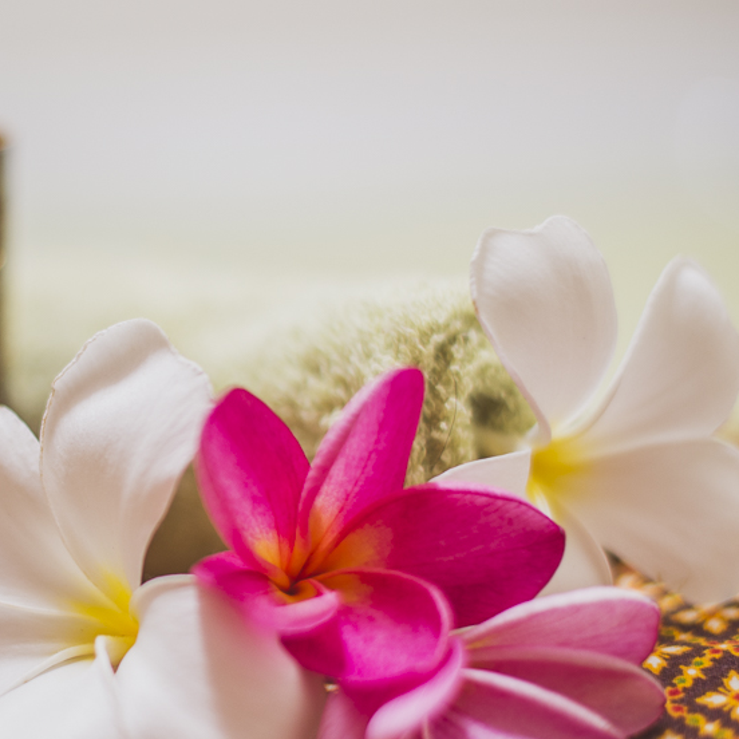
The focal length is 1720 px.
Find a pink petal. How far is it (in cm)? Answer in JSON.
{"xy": [457, 545], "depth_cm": 24.8}
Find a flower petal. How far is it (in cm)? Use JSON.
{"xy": [121, 445], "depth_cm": 24.7}
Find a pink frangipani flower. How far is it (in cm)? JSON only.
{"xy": [360, 540], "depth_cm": 25.0}
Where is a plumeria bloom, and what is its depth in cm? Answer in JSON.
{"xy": [67, 601], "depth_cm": 26.3}
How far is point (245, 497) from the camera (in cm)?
24.7
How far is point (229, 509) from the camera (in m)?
0.246
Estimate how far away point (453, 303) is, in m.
0.296
